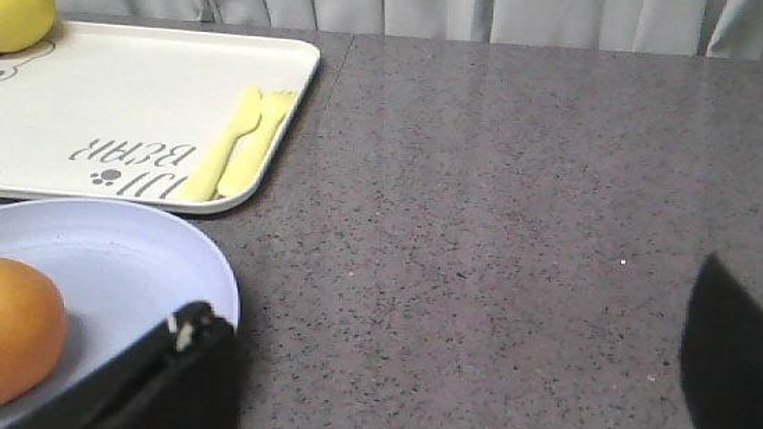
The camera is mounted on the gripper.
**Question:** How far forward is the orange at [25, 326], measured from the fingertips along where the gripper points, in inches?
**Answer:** 6.7 inches

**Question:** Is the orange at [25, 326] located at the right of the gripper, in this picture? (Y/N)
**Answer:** N

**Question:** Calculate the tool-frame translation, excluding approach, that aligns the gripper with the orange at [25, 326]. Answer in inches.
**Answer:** left 7.6 inches; down 4.4 inches

